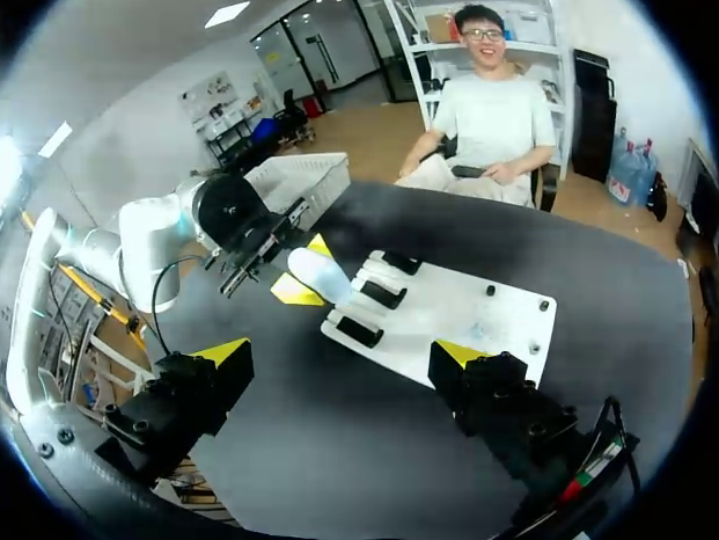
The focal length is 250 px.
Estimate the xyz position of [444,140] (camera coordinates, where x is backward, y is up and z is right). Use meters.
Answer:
(-0.861, 0.522, 0.352)

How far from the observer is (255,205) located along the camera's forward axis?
0.239m

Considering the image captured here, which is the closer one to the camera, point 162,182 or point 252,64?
point 162,182

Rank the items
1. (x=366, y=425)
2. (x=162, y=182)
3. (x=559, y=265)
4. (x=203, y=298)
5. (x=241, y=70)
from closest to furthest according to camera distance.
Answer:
(x=366, y=425), (x=559, y=265), (x=203, y=298), (x=162, y=182), (x=241, y=70)

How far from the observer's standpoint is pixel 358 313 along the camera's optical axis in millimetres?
341

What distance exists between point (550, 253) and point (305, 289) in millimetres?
358

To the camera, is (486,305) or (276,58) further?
(276,58)

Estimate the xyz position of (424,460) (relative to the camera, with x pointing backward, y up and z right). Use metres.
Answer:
(-0.201, -0.209, 0.073)

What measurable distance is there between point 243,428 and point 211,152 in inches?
171.23

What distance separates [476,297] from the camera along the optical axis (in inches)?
11.69

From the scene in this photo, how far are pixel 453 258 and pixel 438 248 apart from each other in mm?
33

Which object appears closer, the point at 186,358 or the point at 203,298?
the point at 186,358

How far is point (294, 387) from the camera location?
0.303 metres

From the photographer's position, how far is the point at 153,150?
7.949ft

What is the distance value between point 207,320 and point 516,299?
55.4cm

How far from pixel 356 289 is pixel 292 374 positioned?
15.8 centimetres

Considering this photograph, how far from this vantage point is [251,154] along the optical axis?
2291mm

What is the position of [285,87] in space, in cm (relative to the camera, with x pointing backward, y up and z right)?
(-370.3, 360.5, -143.5)

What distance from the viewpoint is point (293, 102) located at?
300.4cm

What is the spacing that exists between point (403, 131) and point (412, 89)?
139.2cm

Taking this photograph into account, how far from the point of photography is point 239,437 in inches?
10.56

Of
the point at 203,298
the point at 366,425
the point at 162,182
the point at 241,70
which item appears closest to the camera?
the point at 366,425

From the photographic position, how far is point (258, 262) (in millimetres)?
233
